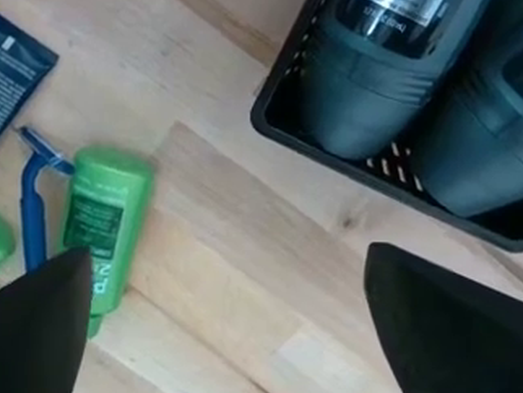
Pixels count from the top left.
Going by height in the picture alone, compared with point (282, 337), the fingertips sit higher.
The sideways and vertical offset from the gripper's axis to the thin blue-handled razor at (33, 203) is 0.085 m left and 0.041 m down.
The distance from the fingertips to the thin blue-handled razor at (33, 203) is 0.166 m.
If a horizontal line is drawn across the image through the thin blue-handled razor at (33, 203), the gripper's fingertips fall below it.
